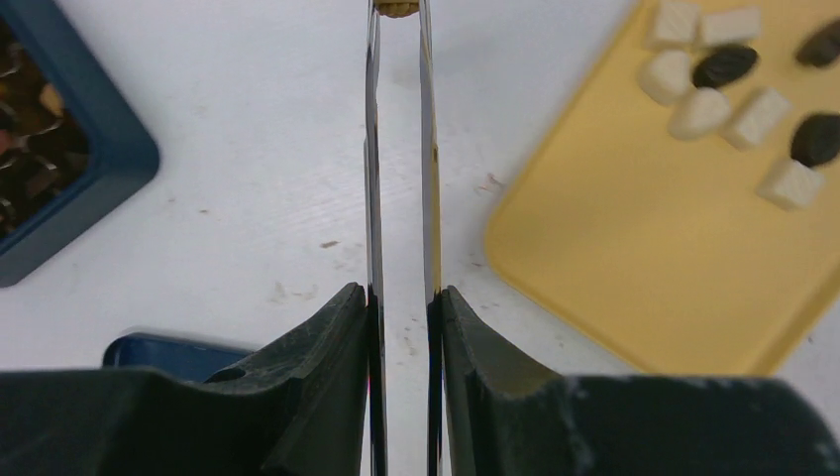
Q1. Which half, bottom or top, does the cream cube at pixel (791,185) occupy after the frame is given a three-quarter turn anticlockwise?
A1. bottom

Q2. Which way, right or left, should the robot turn its wrist to bring the cream cube at pixel (791,185) to the middle of the picture?
A2. right

Q3. If I pad the canvas so the dark blue box at pixel (124,163) ends up centred, which side needs the extra padding, right or left?
A3. left

Q4. Suppose the lens faces south horizontally: is the yellow tray at pixel (637,238) more to the west or east of the image centre?
A4. west

